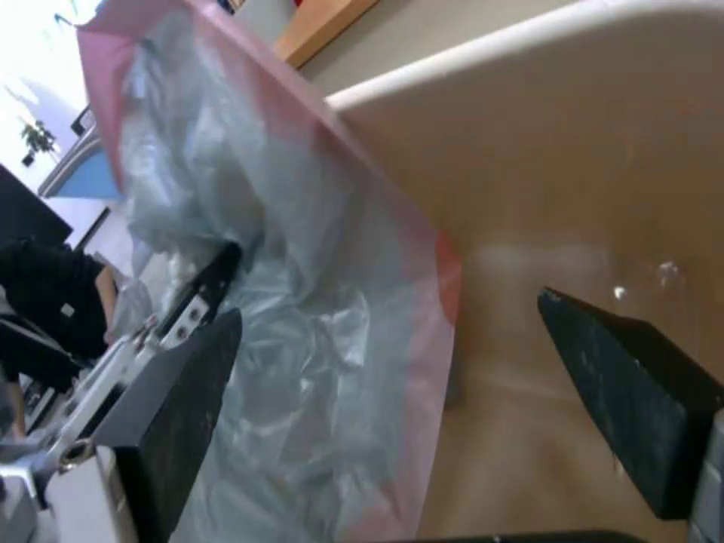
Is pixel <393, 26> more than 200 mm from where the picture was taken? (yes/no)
yes
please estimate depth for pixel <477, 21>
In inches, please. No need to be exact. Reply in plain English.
The distance between the lens and pixel <477, 21> is 14 in.
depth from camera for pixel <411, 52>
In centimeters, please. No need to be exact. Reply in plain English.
From where the picture was taken, pixel <411, 52> is about 38 cm away.
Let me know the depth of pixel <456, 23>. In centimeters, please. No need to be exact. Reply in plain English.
Along the camera's viewing axis, pixel <456, 23> is 35 cm out.
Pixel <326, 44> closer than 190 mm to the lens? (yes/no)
no
